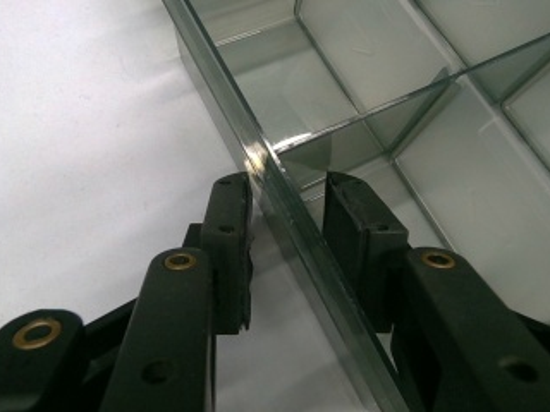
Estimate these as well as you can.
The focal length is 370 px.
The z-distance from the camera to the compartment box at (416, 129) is 105 millimeters.
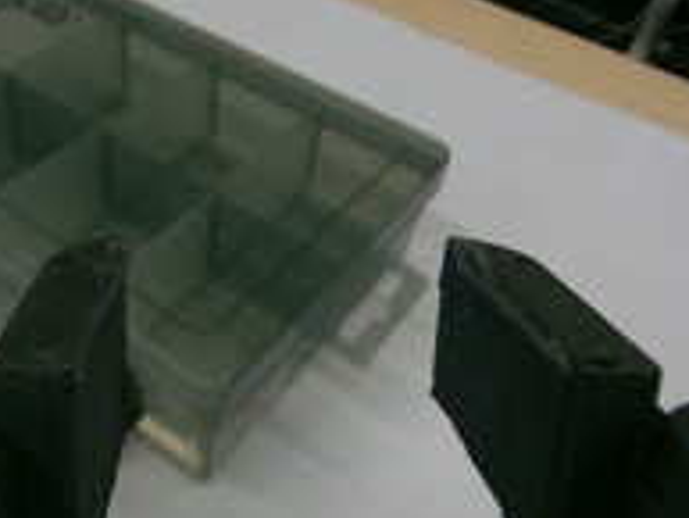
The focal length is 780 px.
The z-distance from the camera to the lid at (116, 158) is 259 millimeters.
